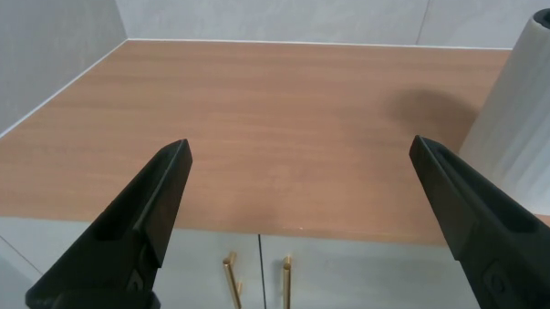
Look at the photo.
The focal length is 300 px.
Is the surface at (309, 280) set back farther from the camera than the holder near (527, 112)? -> Yep
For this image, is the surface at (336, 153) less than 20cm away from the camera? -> Nope
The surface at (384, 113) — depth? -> 54.7cm
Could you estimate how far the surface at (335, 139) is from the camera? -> 48.6cm
